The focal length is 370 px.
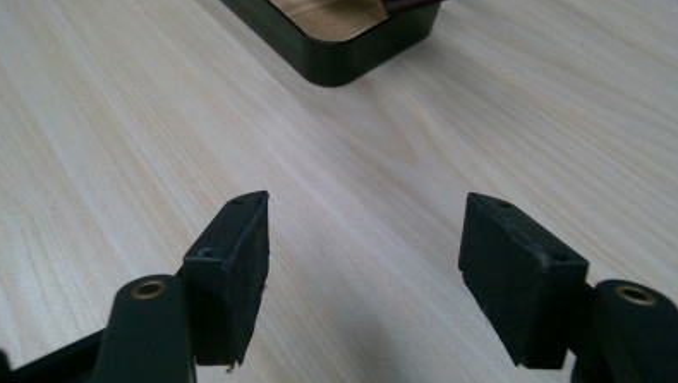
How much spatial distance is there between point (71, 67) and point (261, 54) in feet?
0.34

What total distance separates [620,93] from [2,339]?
0.32 metres

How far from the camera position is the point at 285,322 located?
0.14m

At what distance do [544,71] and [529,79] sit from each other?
13 millimetres

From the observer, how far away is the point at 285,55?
208mm

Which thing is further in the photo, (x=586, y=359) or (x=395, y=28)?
(x=395, y=28)

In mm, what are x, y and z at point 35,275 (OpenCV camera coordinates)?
(-122, 34, 145)

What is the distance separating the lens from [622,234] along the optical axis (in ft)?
0.56

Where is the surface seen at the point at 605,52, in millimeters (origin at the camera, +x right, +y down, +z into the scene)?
(165, -87, 235)

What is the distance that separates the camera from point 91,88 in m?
0.19

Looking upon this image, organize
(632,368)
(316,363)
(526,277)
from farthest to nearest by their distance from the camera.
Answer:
(316,363), (526,277), (632,368)

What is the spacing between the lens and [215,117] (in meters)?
0.19

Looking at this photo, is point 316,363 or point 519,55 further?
point 519,55

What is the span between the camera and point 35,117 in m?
0.18

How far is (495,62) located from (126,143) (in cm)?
20.9

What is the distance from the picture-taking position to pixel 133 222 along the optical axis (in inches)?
6.24

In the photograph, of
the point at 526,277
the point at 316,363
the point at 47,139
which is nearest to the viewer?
the point at 526,277

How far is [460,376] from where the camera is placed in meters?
0.14

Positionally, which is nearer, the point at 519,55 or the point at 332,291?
the point at 332,291

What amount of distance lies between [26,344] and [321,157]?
13.7 centimetres

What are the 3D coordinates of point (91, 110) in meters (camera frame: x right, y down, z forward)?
(-0.127, -0.041, 0.186)

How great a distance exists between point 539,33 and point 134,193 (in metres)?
0.25

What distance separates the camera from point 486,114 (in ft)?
0.67
